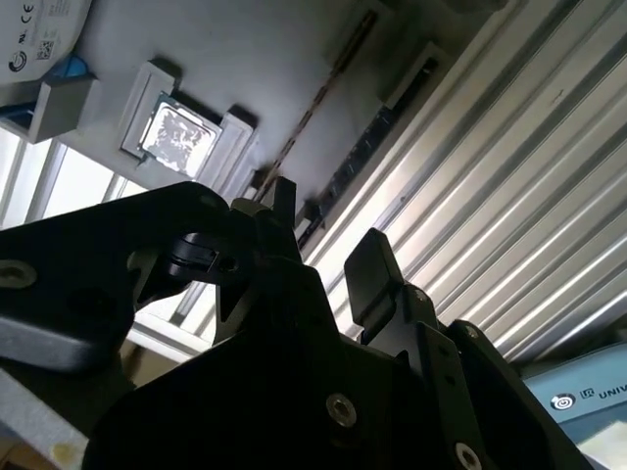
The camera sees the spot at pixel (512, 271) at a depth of 27.3cm.
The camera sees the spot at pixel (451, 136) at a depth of 22.9cm.
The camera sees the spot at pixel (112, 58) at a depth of 20.5cm.
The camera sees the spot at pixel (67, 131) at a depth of 21.4cm.
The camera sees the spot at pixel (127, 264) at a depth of 7.6cm.
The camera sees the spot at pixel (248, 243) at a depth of 10.0cm.
